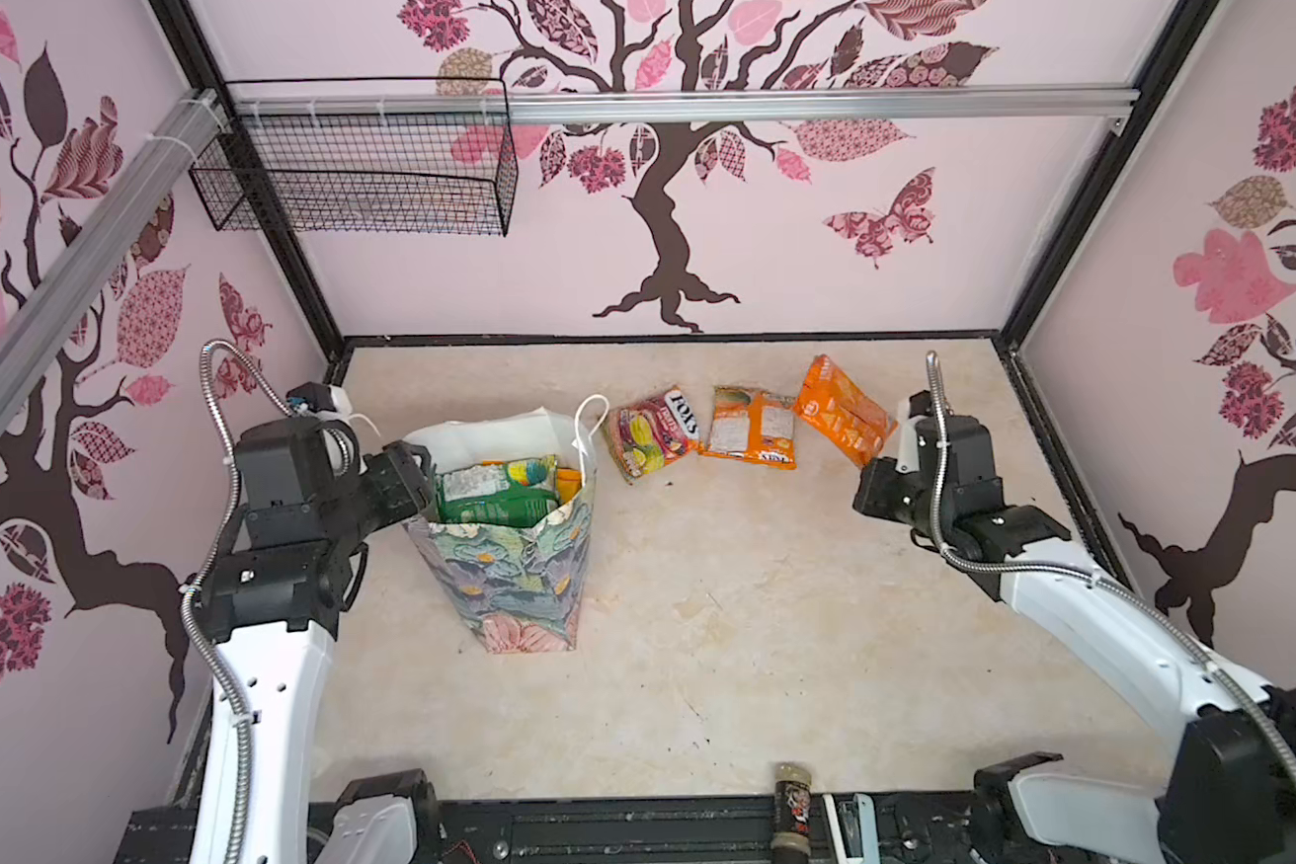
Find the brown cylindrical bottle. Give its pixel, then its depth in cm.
(790, 844), 73.3 cm
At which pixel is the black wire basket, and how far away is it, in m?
(329, 152), 0.961 m
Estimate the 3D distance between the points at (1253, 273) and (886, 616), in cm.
56.9
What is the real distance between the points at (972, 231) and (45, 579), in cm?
127.8
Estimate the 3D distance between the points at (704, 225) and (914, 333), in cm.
42.6
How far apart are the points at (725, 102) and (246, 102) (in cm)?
62.0
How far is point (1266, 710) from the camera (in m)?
0.444
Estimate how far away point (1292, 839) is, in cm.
42.1
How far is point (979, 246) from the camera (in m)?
1.173
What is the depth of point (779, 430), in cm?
106.5
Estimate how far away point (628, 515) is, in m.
1.022
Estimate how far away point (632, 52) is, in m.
0.907
